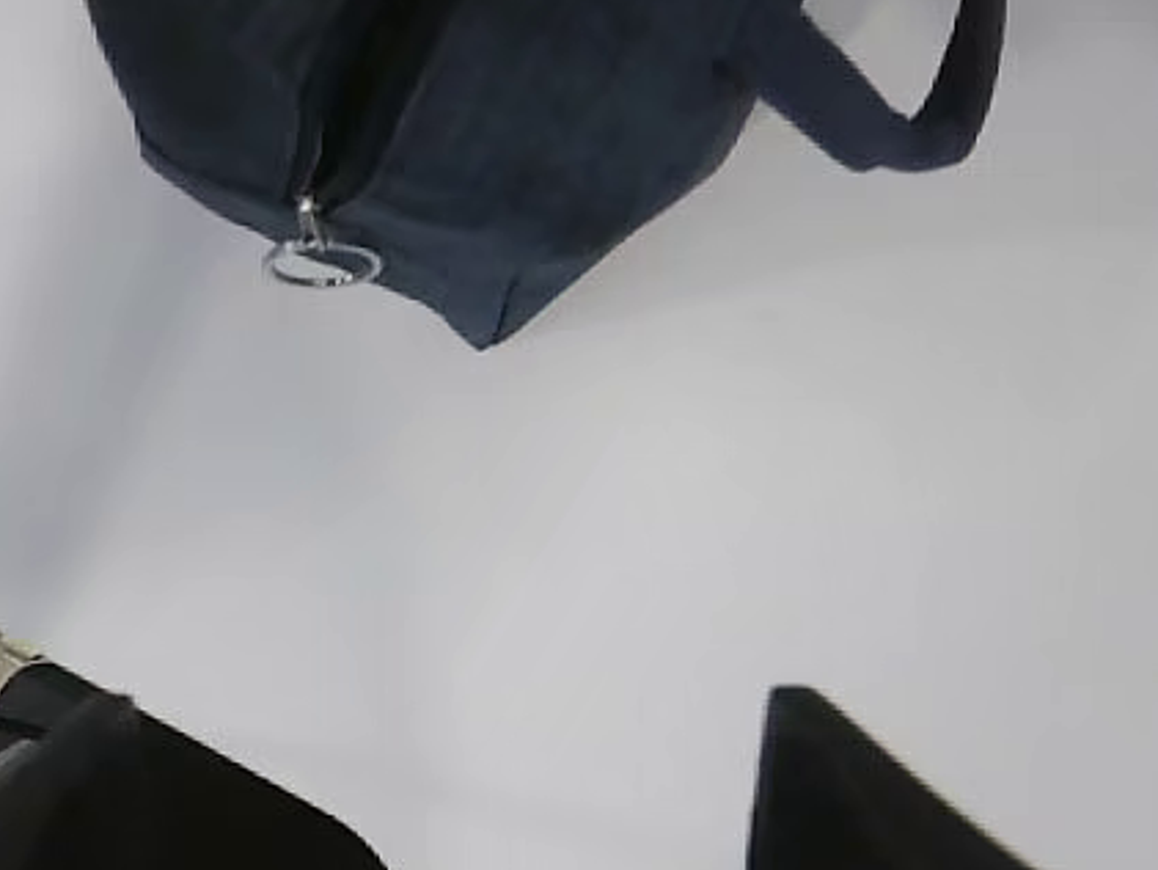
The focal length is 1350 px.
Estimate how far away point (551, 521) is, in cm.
41.6
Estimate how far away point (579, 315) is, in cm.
41.9
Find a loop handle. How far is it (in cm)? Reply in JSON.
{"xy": [958, 56], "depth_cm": 32.8}
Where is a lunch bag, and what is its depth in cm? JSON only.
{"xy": [587, 56], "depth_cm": 24.0}
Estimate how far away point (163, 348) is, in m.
0.44
